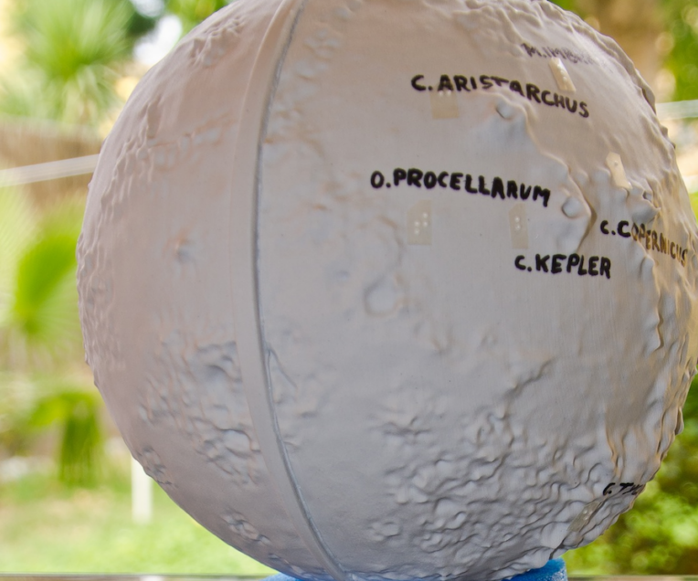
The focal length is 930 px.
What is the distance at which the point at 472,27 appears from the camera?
970 millimetres

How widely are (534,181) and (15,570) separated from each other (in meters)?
3.88

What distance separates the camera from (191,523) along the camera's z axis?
4.86 m

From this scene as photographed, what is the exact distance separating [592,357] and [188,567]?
11.6ft

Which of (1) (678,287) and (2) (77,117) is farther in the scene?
(2) (77,117)

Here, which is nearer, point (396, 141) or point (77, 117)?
point (396, 141)

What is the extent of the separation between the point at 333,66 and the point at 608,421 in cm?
47

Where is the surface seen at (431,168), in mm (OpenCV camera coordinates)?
(79, -117, 880)

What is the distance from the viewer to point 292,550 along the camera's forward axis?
101cm

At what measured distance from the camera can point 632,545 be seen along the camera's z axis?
2.95 meters

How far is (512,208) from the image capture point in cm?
90

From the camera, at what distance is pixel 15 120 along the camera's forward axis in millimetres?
6718

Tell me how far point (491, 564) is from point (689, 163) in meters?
4.11

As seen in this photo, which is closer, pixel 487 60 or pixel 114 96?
pixel 487 60

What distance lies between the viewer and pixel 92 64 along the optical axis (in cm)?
663

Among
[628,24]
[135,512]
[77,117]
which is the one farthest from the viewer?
[77,117]

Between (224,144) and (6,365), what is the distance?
4.54 meters

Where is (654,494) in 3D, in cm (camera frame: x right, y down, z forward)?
(96, 64, 291)

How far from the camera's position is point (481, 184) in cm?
89

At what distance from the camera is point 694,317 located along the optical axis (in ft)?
3.50

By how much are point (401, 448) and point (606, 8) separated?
3.56 meters

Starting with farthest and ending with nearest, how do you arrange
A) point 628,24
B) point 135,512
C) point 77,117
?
point 77,117
point 135,512
point 628,24

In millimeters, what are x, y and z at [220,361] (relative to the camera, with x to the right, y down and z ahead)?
(-126, 69, 915)
